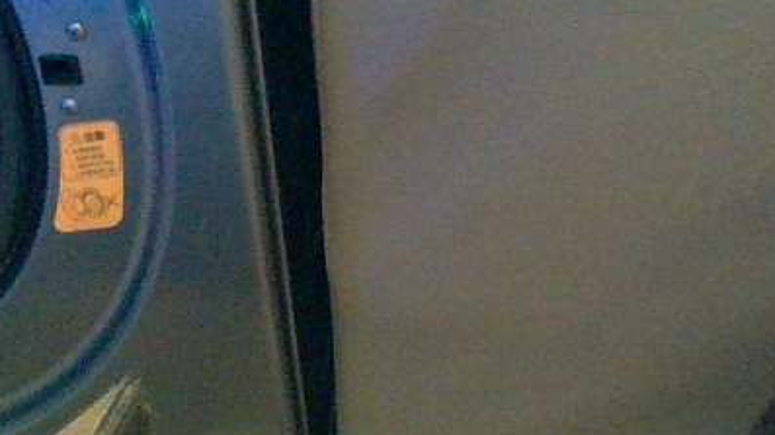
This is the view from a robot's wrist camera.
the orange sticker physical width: 3.4 cm
